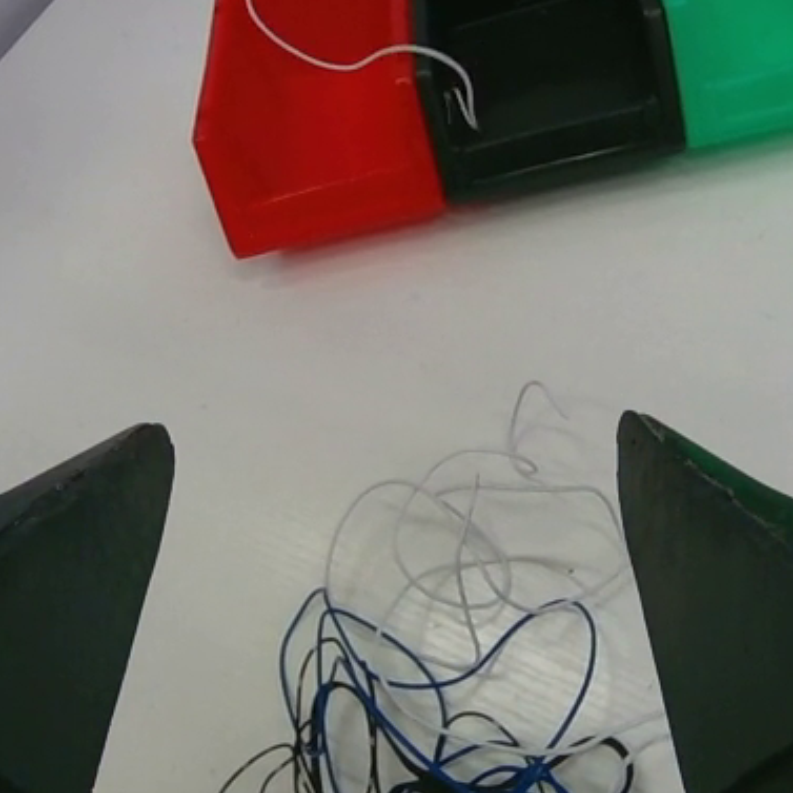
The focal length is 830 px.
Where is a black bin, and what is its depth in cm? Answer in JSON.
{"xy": [543, 34], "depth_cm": 50.8}
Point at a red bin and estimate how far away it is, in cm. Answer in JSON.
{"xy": [310, 139], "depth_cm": 51.6}
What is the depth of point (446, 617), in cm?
34.0
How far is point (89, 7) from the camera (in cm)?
69.6
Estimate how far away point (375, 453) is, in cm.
39.1
